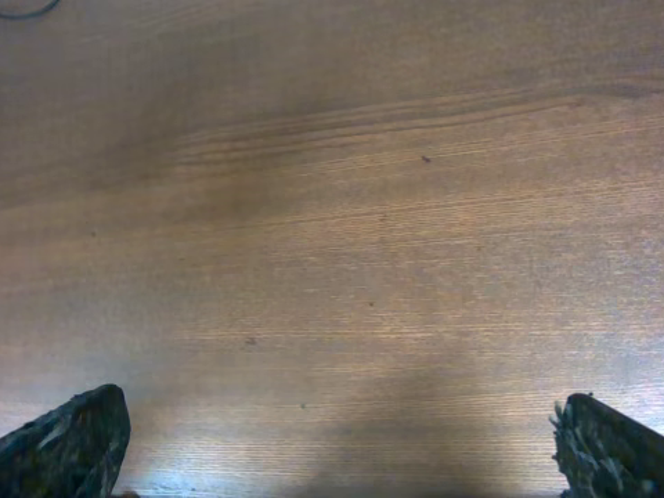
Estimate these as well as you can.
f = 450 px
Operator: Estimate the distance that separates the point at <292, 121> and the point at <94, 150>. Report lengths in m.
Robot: 0.237
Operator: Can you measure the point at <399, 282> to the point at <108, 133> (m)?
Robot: 0.365
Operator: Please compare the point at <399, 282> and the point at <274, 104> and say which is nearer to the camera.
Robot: point at <399, 282>
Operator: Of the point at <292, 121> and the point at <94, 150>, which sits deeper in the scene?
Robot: point at <94, 150>
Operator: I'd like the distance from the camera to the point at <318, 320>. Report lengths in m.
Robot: 0.397
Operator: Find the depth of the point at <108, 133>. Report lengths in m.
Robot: 0.505
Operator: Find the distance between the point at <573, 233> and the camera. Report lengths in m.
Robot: 0.344
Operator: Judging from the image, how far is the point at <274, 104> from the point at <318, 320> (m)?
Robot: 0.216
